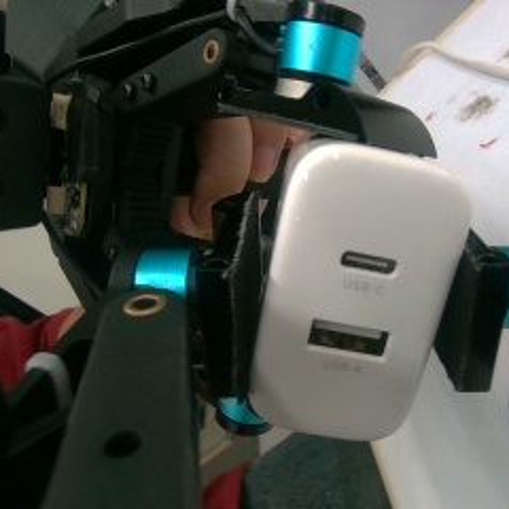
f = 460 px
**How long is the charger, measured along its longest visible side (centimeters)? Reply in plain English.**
That's around 6 centimeters.

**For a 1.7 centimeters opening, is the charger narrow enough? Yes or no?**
no

